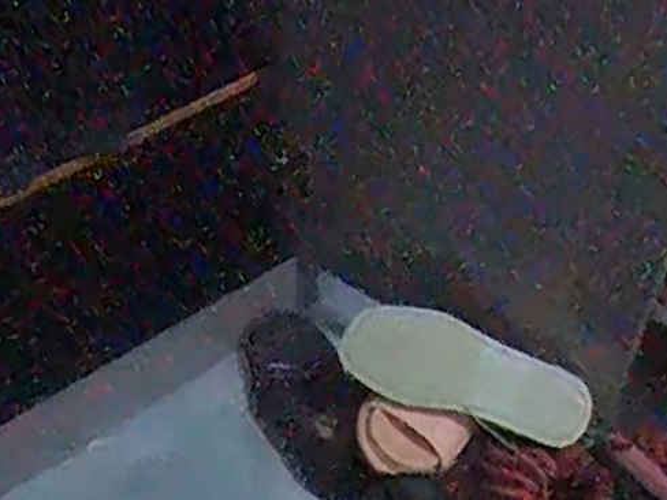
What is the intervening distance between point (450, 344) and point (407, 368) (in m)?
0.044

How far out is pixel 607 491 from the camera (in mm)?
747

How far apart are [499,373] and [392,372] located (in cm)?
9.6

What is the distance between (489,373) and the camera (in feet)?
2.605

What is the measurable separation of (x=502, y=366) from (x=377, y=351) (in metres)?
0.113

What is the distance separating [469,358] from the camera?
793 mm

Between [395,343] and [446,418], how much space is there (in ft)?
0.275

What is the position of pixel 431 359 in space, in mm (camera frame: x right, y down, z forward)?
(89, 101, 795)

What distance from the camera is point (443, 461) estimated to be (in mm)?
796

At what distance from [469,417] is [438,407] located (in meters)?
0.030

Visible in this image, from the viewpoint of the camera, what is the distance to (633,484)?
0.747 meters

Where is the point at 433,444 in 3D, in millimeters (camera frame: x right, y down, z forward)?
(92, 179, 797)

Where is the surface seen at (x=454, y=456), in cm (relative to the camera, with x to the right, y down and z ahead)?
(11.1, 19.0, 79.6)

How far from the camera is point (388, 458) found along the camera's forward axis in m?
0.801

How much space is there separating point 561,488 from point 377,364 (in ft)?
0.628

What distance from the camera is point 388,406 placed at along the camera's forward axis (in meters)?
0.804

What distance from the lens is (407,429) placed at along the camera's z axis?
2.631ft

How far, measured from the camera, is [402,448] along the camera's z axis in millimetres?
800
